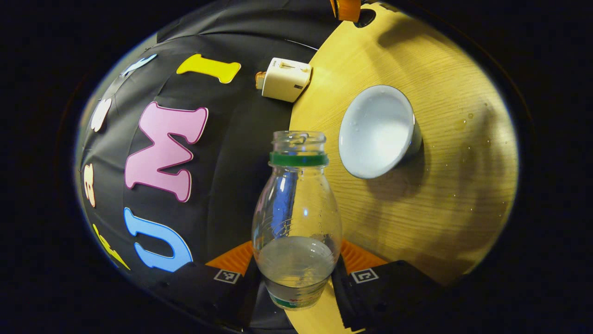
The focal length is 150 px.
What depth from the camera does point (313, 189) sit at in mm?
75

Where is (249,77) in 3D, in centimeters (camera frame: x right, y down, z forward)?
(-18.3, -40.2, 44.3)

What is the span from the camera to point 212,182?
40.4 centimetres

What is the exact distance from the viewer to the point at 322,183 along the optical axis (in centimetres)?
7.9

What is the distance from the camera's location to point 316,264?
6.9cm

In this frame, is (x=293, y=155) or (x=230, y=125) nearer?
(x=293, y=155)

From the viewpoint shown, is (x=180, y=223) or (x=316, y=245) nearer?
(x=316, y=245)

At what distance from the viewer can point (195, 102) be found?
1.224 feet

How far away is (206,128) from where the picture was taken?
395 mm

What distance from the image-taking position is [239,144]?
0.447 meters

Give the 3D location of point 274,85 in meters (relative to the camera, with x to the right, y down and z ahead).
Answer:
(-0.072, -0.304, 0.397)

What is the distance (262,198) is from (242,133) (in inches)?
16.81

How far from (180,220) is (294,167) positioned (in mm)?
508

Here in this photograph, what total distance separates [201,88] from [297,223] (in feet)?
1.916

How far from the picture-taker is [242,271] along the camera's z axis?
0.210ft

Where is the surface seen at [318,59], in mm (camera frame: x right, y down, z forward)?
(67, -382, 326)

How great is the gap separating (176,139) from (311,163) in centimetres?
49.6

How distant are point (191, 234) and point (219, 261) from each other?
450mm

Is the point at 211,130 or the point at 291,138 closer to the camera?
the point at 291,138

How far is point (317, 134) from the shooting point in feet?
0.251

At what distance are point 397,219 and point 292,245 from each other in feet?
0.321
